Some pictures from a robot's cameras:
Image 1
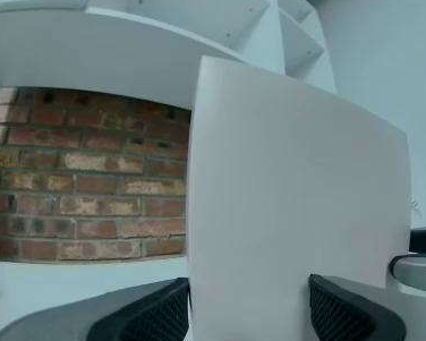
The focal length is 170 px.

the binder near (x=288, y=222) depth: 83 mm
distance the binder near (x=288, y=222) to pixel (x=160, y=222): 467 mm
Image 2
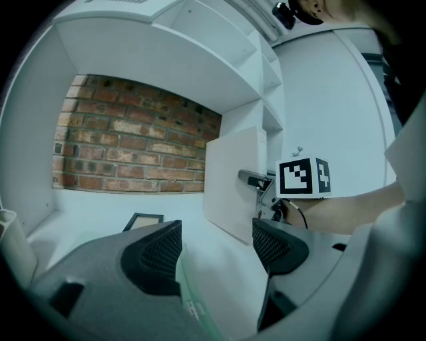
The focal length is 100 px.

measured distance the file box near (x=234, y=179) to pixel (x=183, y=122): 367 mm
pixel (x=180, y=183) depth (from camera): 477 mm
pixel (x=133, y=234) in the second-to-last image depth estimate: 451 mm
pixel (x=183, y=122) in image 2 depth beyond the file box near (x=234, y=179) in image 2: 155 mm
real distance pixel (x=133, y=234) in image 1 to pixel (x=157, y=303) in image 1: 461 mm
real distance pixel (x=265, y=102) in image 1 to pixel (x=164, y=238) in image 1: 488 mm
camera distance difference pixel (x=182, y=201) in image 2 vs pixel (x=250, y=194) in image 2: 159 mm
